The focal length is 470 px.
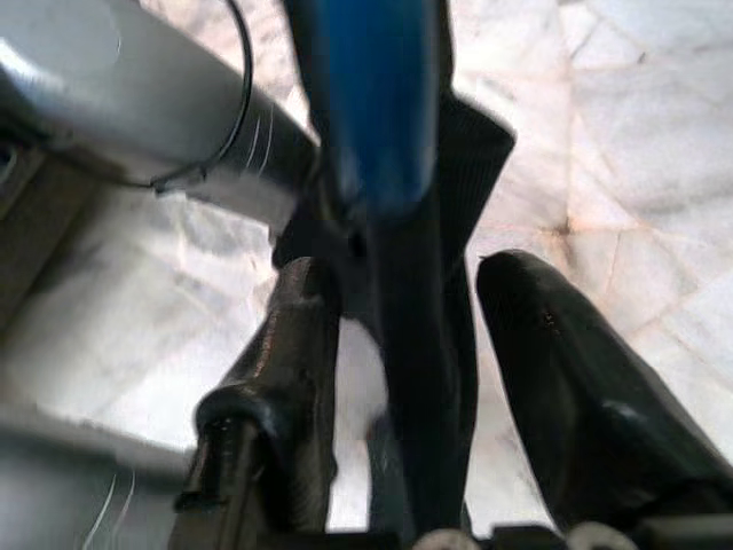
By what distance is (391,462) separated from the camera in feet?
0.478

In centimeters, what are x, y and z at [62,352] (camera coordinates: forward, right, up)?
(86.1, -56.3, -15.7)

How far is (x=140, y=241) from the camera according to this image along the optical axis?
0.926 metres

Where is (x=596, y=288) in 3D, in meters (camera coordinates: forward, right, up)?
(0.820, 0.411, -0.036)

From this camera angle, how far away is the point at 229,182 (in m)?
0.317

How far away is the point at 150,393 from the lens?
2.696 feet

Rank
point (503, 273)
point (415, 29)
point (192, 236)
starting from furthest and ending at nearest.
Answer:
point (192, 236), point (503, 273), point (415, 29)

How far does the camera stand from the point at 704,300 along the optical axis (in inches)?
31.33

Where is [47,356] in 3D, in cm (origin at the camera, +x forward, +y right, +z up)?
(85.9, -59.0, -16.6)

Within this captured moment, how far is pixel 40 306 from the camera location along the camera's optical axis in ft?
2.933

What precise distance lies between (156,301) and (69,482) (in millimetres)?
685

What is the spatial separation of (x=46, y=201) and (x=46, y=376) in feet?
1.070

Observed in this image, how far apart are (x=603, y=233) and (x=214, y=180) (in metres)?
0.769

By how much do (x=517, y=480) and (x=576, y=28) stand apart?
0.945m

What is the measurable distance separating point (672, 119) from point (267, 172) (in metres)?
0.937

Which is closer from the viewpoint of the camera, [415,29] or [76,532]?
[415,29]

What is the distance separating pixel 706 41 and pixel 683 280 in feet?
1.808

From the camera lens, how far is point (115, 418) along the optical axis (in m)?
0.812

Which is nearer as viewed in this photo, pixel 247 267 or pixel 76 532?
pixel 76 532

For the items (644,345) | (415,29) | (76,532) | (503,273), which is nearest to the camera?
(415,29)

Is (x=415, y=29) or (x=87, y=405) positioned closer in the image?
(x=415, y=29)

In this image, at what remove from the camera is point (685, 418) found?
0.074m

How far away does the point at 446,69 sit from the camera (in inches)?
4.13
